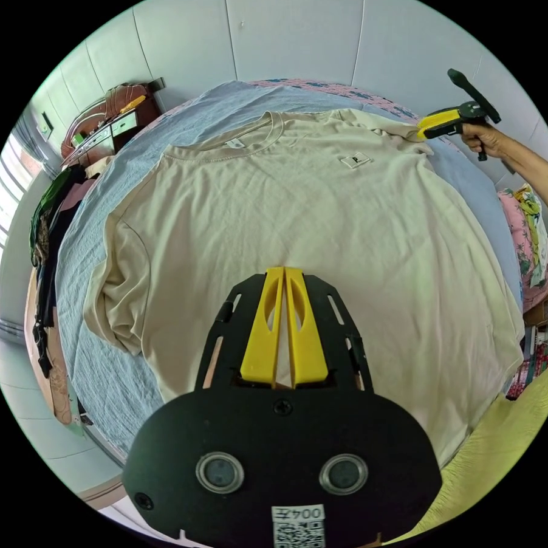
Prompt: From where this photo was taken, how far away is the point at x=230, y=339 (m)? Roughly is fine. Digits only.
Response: 0.07

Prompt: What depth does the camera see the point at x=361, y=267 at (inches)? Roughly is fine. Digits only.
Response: 9

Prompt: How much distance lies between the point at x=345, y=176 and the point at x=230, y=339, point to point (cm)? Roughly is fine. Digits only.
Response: 33

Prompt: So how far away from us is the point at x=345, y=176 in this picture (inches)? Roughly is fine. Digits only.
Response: 11

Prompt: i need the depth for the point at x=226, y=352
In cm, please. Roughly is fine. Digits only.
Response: 7

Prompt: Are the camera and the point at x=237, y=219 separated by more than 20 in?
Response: No.

